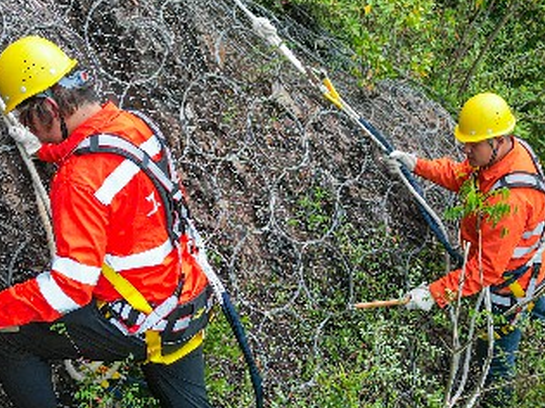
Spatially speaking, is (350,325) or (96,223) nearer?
(96,223)

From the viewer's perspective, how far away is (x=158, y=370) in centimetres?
345

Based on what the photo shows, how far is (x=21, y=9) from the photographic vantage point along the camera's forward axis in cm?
437

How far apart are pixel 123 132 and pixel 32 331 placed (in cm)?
84

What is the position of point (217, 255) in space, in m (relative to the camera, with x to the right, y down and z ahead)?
(-0.29, 0.27, 4.31)

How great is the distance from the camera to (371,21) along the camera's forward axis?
5.67 metres

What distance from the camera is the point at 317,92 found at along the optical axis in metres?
5.25

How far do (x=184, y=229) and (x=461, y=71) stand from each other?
3.95m

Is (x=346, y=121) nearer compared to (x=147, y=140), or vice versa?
(x=147, y=140)

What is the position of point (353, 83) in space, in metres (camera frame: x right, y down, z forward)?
(0.57, -0.85, 5.72)

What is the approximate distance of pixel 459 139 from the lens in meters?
4.57

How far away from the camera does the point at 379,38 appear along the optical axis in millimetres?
5608

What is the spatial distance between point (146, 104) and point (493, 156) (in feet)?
6.41

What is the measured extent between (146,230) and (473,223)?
2.19 meters

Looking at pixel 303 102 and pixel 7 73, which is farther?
pixel 303 102

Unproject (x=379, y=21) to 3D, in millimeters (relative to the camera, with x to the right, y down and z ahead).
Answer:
(748, -1271, 5657)

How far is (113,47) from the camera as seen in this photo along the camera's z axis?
15.2 ft

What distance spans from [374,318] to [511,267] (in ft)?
2.64

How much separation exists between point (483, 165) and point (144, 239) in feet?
7.26

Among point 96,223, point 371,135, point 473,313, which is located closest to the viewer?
point 96,223

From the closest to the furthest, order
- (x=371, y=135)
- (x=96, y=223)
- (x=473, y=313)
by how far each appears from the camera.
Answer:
1. (x=96, y=223)
2. (x=473, y=313)
3. (x=371, y=135)

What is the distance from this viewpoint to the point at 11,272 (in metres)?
3.71

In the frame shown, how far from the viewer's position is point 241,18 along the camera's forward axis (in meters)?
5.38
